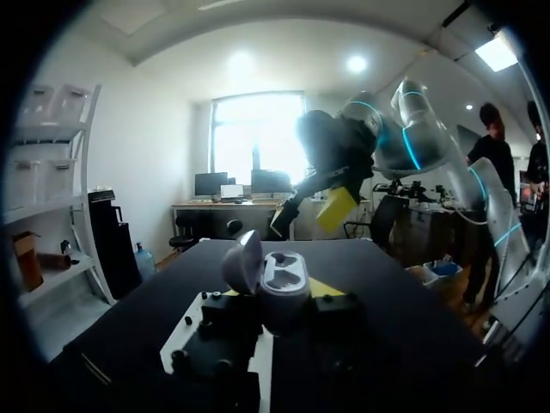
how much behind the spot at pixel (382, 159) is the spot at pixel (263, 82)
about 197 centimetres
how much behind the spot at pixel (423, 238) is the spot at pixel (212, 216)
about 127 centimetres
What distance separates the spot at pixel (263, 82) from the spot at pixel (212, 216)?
about 224 centimetres
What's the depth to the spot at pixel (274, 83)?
about 236 centimetres
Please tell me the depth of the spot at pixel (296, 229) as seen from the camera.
about 265 centimetres
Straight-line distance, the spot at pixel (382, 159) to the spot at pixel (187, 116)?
about 319 centimetres
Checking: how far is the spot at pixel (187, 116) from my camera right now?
about 247 centimetres
